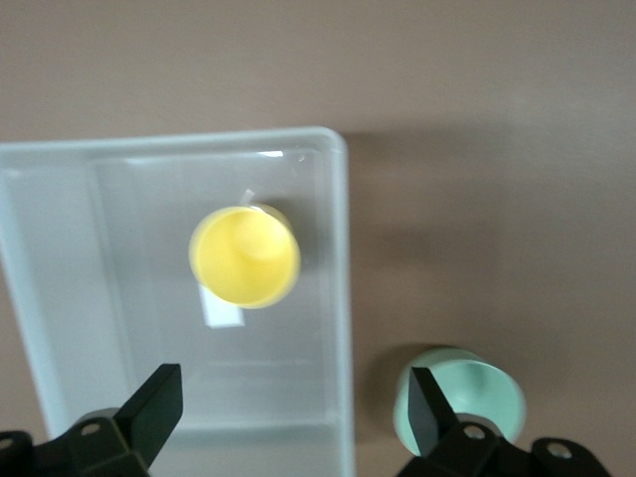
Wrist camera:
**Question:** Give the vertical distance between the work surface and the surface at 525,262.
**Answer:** Its height is 0.0 cm.

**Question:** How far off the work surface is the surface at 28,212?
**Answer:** Its height is 7.3 cm.

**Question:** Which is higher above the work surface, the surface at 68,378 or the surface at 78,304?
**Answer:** The surface at 68,378 is higher.

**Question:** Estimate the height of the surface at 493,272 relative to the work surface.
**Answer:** It's 0.0 cm up.

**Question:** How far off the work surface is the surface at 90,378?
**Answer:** It's 5.0 cm up.

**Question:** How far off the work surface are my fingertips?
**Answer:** I'd estimate 21.3 cm.

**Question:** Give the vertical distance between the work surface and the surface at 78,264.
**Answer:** It's 3.2 cm up.

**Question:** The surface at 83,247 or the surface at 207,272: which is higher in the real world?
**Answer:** It's the surface at 207,272.

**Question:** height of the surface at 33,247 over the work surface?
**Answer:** Its height is 7.7 cm.

